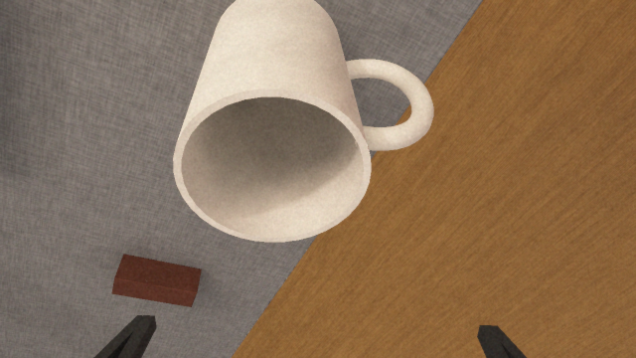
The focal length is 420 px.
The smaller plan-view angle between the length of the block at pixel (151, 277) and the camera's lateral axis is 23 deg.
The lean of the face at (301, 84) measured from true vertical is 0 deg.
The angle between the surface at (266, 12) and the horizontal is 90 deg.
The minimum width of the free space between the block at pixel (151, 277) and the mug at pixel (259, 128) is 17.4 centimeters.
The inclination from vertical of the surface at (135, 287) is 89 deg.
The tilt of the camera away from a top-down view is 40 deg.
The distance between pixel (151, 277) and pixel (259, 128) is 18.1 centimeters.
